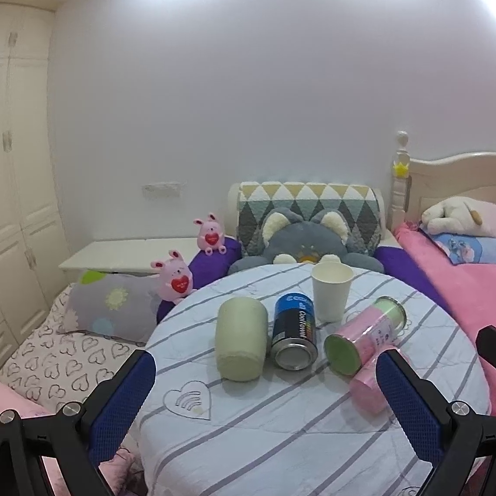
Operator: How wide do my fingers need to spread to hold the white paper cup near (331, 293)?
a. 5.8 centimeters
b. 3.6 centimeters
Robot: a
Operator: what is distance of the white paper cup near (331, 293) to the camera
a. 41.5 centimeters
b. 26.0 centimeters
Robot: a
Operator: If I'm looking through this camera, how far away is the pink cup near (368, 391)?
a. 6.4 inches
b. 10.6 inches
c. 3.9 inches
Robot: b
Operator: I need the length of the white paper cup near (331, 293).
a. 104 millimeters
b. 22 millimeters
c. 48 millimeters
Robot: a
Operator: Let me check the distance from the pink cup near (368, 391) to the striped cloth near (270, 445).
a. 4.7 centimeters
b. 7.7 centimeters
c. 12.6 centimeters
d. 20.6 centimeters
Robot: c
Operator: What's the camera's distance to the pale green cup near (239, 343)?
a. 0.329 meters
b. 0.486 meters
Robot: a
